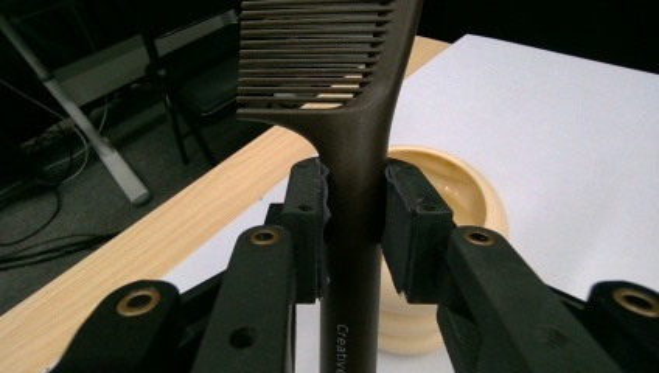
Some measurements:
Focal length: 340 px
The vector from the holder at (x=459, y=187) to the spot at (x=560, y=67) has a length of 32.9 cm.
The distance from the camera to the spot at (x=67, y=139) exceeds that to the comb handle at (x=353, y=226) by 146.7 cm.
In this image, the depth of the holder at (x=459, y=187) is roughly 20.1 cm.
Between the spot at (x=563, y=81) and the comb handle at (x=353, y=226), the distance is 41.6 cm.
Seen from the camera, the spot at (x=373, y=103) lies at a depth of 9.5 cm.
